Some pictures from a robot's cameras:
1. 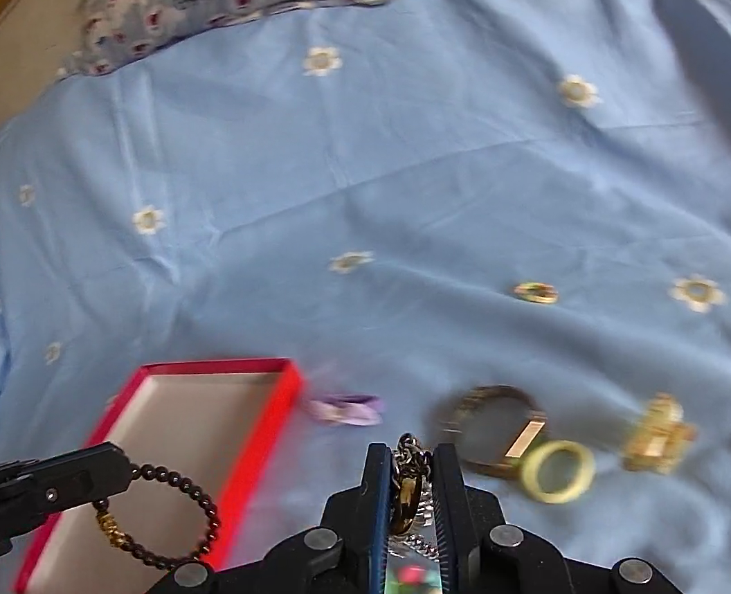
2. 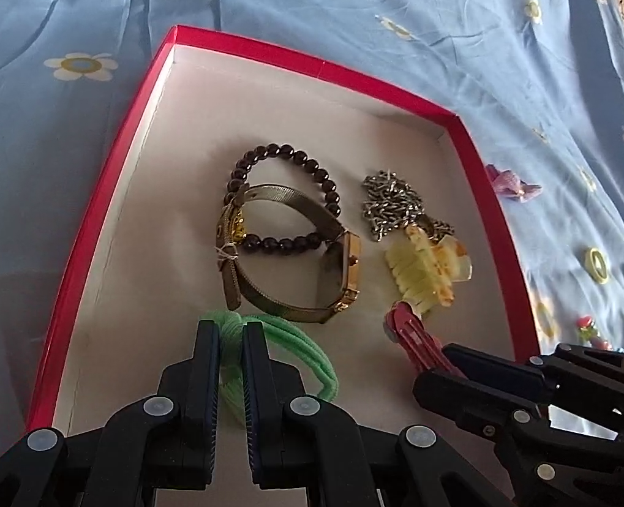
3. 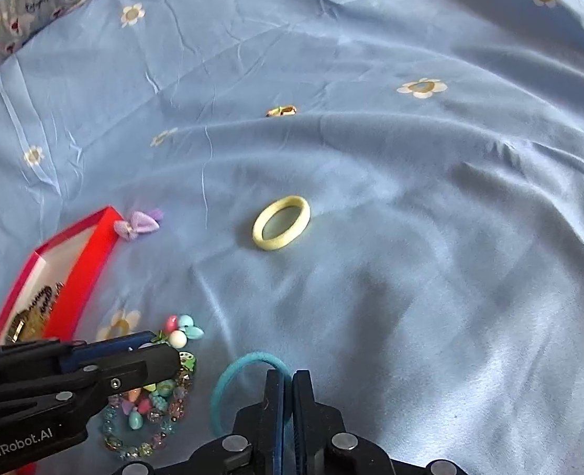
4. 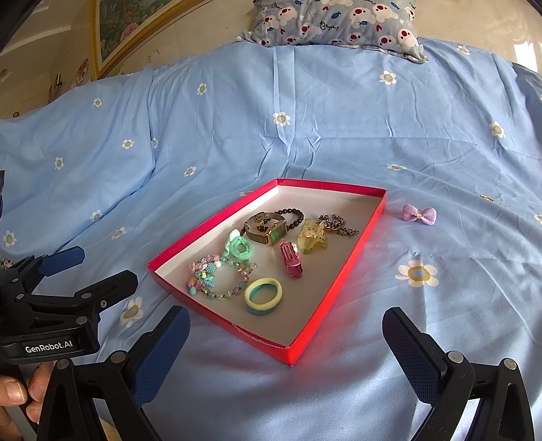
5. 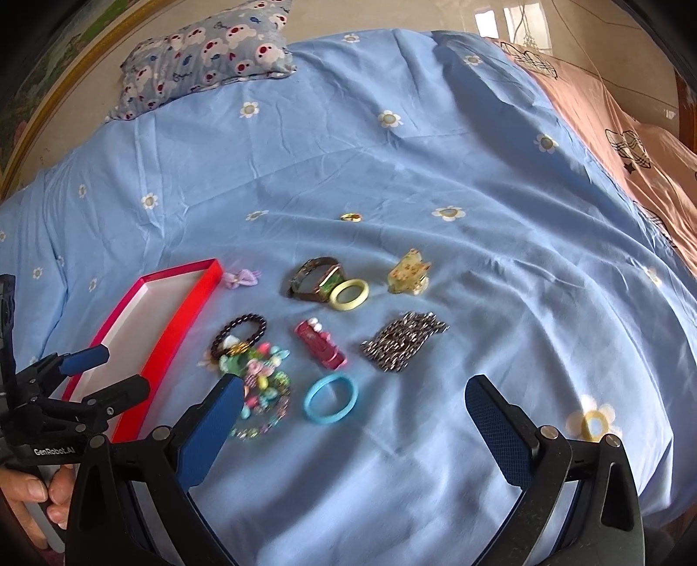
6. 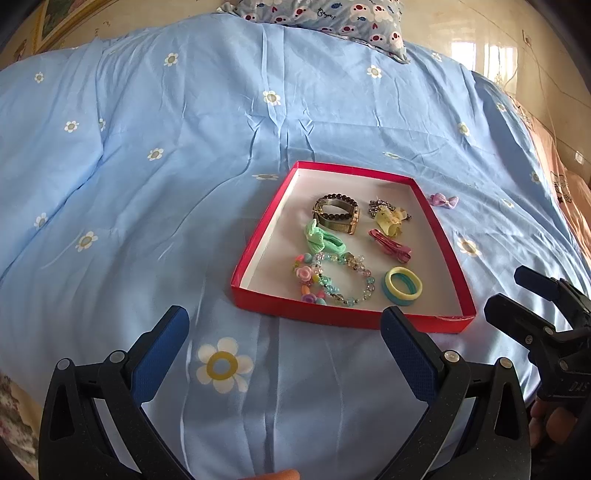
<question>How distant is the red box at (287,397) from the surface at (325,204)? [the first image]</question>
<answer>The distance separating the surface at (325,204) and the red box at (287,397) is roughly 0.278m.</answer>
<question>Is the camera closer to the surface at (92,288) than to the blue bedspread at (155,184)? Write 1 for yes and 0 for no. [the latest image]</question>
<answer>1</answer>
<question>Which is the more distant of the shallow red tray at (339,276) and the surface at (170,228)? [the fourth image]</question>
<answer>Between the shallow red tray at (339,276) and the surface at (170,228), the object deeper in the scene is the surface at (170,228).</answer>
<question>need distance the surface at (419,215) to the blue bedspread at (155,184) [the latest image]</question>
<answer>distance from the surface at (419,215) to the blue bedspread at (155,184) is roughly 0.462m</answer>
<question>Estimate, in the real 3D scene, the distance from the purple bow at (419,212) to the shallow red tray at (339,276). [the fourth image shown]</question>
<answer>As the crow flies, the purple bow at (419,212) to the shallow red tray at (339,276) is 0.164m.</answer>
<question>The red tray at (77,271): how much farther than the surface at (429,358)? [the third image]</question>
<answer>The depth gap between the surface at (429,358) and the farther red tray at (77,271) is 0.140m.</answer>
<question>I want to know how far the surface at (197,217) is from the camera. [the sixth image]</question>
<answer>The distance from the camera to the surface at (197,217) is 0.271m.</answer>
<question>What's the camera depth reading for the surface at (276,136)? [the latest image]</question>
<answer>In camera coordinates, the surface at (276,136) has a depth of 0.507m.</answer>
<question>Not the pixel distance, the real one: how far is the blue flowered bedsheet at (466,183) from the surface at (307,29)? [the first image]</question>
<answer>A straight line from the blue flowered bedsheet at (466,183) to the surface at (307,29) would be 0.317m long.</answer>
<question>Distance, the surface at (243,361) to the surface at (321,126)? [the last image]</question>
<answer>The direct distance between the surface at (243,361) and the surface at (321,126) works out to 0.537m.</answer>
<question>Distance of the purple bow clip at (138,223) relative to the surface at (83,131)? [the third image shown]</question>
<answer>The straight-line distance between the surface at (83,131) and the purple bow clip at (138,223) is 0.392m.</answer>
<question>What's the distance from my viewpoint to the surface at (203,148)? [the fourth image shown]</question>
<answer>The surface at (203,148) is at a depth of 0.701m.</answer>
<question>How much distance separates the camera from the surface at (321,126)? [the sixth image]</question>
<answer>The surface at (321,126) lies at roughly 0.512m from the camera.</answer>
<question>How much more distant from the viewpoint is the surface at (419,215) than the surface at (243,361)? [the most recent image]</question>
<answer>Subtracting the depth of the surface at (243,361) from that of the surface at (419,215) gives 0.142m.</answer>
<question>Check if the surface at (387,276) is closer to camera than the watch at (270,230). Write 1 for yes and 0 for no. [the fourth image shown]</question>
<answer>1</answer>
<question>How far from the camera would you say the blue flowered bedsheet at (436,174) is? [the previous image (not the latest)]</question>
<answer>The z-distance from the camera to the blue flowered bedsheet at (436,174) is 0.438m.</answer>
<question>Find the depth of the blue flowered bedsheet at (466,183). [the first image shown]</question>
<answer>The distance from the camera to the blue flowered bedsheet at (466,183) is 0.450m.</answer>
